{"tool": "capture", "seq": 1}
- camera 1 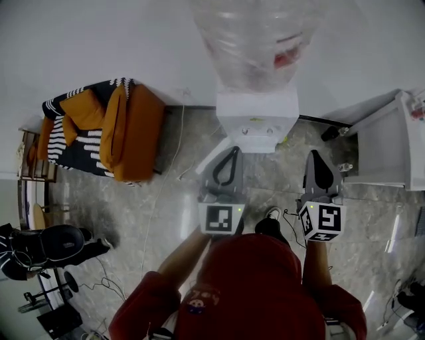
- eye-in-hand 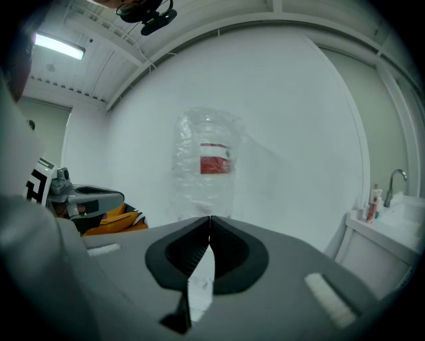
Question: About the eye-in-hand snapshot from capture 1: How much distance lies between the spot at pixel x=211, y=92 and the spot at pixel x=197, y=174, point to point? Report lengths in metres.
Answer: around 0.535 meters

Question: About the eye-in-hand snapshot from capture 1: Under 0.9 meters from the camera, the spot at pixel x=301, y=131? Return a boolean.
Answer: true

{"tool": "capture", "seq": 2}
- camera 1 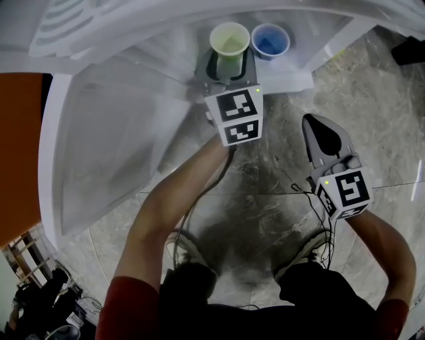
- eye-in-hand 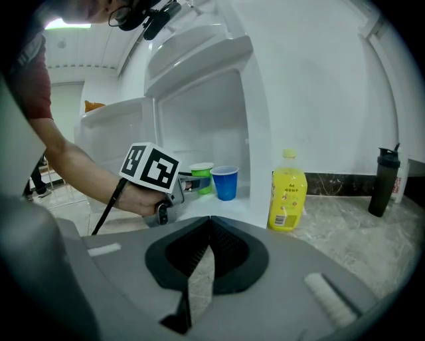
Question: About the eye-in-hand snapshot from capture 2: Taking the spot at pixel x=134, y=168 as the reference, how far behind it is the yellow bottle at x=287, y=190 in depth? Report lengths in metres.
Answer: around 0.058 meters

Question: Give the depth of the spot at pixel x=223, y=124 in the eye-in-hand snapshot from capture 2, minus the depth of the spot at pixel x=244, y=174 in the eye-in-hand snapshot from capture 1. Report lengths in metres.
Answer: -0.121 meters

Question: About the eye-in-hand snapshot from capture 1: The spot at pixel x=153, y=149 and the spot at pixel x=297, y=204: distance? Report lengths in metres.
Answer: around 0.960 meters

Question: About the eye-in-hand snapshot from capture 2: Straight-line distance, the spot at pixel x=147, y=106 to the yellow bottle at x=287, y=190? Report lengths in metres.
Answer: around 0.438 meters

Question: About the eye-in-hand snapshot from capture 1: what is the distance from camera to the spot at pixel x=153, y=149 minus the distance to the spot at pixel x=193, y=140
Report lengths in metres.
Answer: around 0.303 meters

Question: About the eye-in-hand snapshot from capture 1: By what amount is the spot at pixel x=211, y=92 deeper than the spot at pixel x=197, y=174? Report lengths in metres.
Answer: around 0.177 meters

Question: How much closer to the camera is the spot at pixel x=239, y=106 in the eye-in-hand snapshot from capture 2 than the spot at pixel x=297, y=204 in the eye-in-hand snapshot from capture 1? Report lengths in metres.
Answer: 0.086 meters

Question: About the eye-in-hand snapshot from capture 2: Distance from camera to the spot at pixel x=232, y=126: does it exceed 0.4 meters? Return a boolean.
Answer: false

